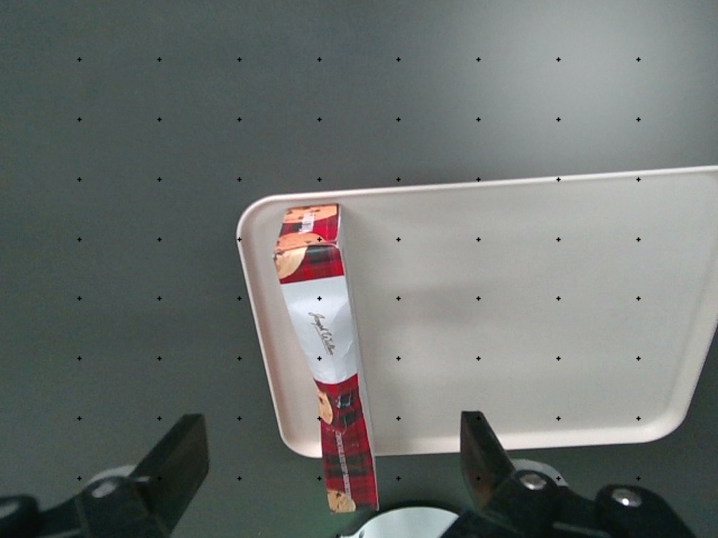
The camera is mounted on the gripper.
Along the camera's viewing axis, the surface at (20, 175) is 312 millimeters out.
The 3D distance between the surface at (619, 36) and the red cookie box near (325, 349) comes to 267 millimeters.
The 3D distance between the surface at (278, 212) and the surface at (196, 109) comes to 87 millimeters.
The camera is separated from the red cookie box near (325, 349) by 275 millimeters.
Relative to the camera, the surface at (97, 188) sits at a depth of 316 millimeters.
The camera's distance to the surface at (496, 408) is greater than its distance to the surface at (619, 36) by 136 millimeters.
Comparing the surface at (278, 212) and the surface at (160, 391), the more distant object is the surface at (160, 391).
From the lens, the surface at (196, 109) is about 291 millimeters away.
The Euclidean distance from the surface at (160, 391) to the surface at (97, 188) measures 190 millimeters.
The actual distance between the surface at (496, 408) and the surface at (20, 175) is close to 430 millimeters.
